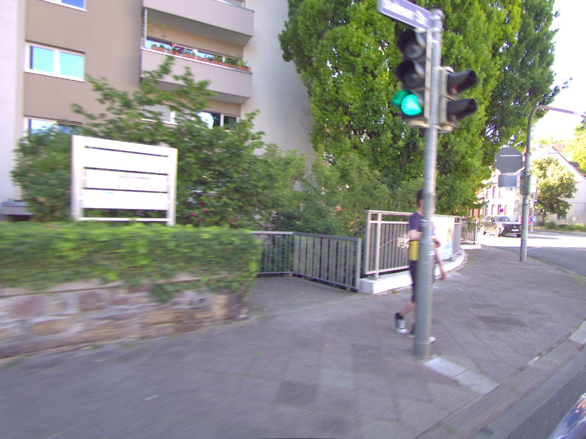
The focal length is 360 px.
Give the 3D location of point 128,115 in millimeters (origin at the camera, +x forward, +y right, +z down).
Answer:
(5730, -2579, -1564)

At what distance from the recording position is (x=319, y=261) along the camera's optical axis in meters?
6.93

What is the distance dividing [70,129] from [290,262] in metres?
4.80

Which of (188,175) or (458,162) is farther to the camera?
(458,162)

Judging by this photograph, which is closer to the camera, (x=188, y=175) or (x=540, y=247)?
(x=188, y=175)

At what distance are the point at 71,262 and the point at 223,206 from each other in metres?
3.85

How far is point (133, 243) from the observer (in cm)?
354

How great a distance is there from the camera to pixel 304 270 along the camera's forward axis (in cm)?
729

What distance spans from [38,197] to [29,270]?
2.91 m

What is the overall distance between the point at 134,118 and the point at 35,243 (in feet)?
11.8

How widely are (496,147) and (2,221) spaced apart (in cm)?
1612

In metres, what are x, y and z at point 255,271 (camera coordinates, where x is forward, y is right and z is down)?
(7.42, -0.76, 1.03)

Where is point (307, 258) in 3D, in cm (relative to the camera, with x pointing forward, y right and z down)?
(749, 30, 77)

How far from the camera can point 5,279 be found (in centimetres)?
300

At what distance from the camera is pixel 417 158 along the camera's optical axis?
1171cm

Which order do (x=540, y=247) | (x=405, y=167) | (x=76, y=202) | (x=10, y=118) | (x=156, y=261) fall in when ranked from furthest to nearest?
(x=540, y=247), (x=10, y=118), (x=405, y=167), (x=76, y=202), (x=156, y=261)

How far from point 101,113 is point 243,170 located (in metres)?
2.51

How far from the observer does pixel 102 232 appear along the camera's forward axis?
3351 mm

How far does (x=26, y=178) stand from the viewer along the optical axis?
5625mm

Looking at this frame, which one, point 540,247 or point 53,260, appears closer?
point 53,260

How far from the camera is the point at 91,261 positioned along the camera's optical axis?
3.36m

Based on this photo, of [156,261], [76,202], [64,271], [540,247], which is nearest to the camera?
[64,271]

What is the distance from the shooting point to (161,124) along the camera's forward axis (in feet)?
20.2
